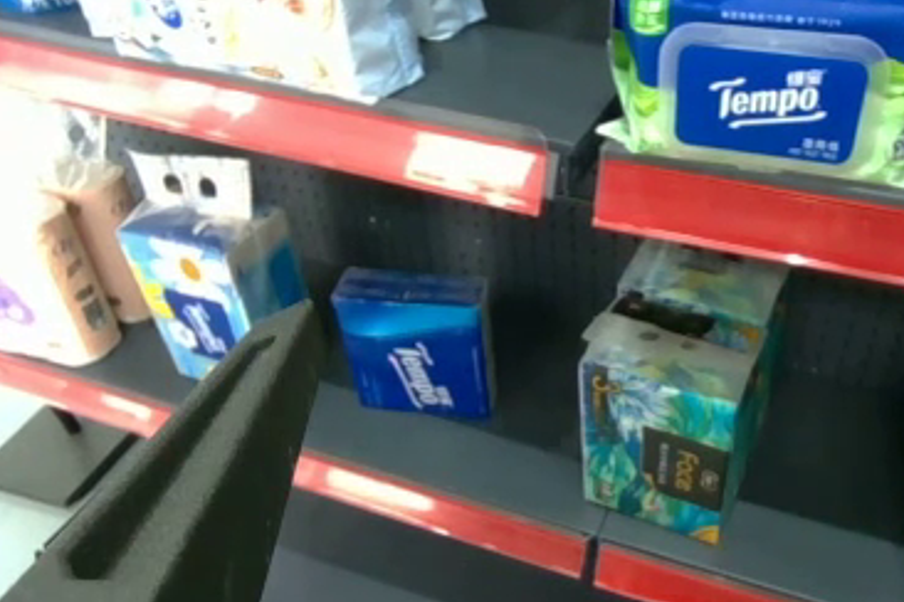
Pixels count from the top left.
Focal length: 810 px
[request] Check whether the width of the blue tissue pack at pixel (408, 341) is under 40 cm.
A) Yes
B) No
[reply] A) Yes
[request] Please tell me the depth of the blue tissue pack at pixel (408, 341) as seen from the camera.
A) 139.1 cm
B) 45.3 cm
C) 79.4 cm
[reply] C) 79.4 cm
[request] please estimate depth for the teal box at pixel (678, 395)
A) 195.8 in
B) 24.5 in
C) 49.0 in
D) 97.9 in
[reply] B) 24.5 in
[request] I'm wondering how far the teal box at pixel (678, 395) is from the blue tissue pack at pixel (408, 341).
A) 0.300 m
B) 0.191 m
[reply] A) 0.300 m
